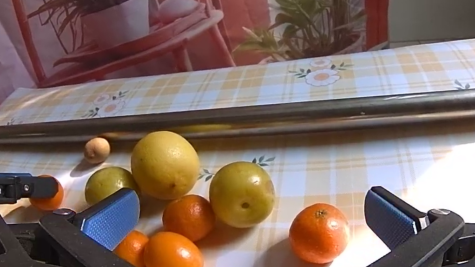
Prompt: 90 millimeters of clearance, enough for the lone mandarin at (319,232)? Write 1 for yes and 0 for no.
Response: 1

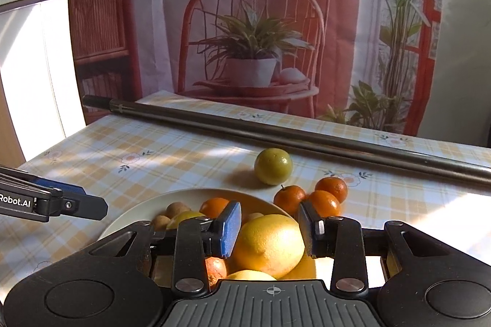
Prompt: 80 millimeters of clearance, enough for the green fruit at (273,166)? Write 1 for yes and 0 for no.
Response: 1

